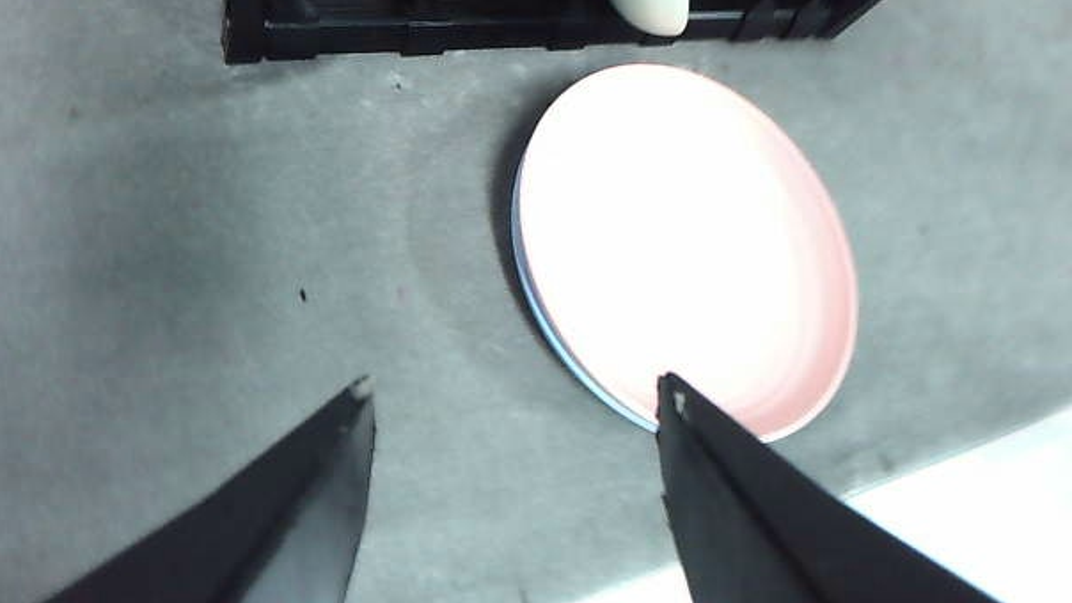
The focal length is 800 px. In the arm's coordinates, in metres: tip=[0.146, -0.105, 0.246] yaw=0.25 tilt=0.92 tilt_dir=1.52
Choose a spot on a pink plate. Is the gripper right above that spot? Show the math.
Pink plate: at (689, 243)
Where the gripper would land: (306, 555)
Gap right in the picture ≈ 0.185 m
Gap up in the picture ≈ 0.160 m
Picture right, in the arm's axes = (cos(yaw), sin(yaw)) = (cos(0.25), sin(0.25)) = (0.969, 0.247)
Picture up, in the arm's axes = (-sin(yaw), cos(yaw)) = (-0.247, 0.969)
Move = gap right × picture right + gap up × picture up = 0.185 × (0.969, 0.247) + 0.160 × (-0.247, 0.969) = (0.140, 0.201) m
Target = tip + move = (0.146, -0.105) + (0.140, 0.201) = (0.286, 0.096) m
Length of the move = √(0.140² + 0.201²) = 0.245 m
Lined up (within 0.02 m)? 0.245 ≥ 0.02, so no
